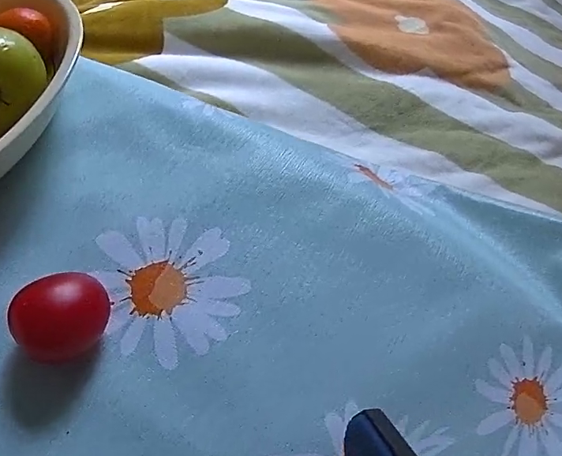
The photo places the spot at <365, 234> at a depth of 19.8 cm.
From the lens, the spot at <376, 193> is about 21.3 cm away.
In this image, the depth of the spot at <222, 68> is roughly 51.8 cm.
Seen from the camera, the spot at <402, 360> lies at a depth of 17.0 cm.
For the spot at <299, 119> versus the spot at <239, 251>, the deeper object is the spot at <299, 119>.
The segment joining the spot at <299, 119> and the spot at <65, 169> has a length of 33.0 cm.
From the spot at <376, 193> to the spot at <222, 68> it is 36.0 cm.
